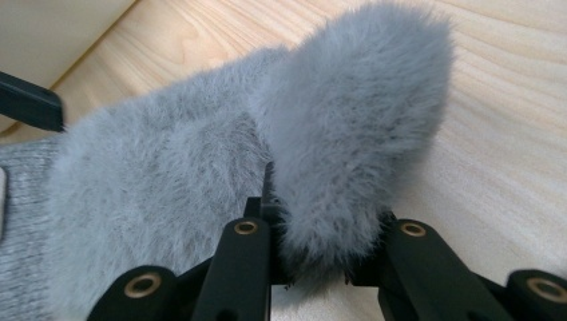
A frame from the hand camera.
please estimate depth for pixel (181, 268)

13.3cm, roughly.

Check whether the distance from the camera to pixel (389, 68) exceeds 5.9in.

no

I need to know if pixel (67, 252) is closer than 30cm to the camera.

yes

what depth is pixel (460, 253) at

About 11.3cm from the camera.

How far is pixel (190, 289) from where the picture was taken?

Estimated at 6.4cm.

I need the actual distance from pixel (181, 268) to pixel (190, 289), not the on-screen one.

That's roughly 7.7cm.

